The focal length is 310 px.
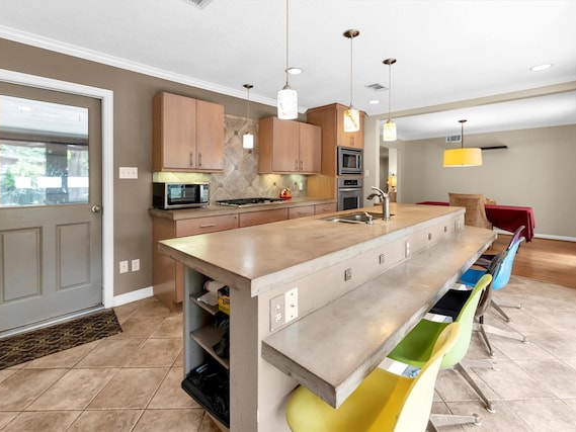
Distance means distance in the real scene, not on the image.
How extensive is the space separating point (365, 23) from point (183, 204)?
237cm

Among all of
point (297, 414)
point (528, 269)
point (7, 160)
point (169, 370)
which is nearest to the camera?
point (297, 414)

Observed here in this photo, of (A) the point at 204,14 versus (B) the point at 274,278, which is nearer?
(B) the point at 274,278

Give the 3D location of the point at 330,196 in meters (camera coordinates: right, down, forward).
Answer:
(0.67, -0.30, 4.84)

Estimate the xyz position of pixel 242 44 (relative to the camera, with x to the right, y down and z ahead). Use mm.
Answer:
(-396, -1512, 2761)

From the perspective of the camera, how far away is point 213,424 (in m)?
1.64

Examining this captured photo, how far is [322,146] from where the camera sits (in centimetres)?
495

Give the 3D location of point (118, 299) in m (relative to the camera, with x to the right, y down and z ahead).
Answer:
(-1.71, 0.85, 3.24)

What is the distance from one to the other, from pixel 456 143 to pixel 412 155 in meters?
1.16

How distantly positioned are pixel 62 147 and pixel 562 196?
8673 mm

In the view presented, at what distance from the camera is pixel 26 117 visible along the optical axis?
2.70 meters

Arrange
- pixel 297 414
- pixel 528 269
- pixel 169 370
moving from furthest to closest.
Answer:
pixel 528 269
pixel 169 370
pixel 297 414

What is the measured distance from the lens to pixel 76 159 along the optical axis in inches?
117

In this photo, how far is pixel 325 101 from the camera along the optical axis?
4633 mm

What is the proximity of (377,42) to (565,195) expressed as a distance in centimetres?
644

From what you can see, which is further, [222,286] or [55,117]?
[55,117]

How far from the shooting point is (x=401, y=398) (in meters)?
1.09

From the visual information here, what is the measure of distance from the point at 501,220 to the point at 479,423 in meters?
4.60

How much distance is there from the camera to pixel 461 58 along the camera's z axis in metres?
3.00

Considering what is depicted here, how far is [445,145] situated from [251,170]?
6096mm

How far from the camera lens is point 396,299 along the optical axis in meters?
1.36

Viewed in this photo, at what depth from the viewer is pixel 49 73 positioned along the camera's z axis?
2.75 metres

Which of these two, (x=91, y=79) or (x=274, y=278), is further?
(x=91, y=79)
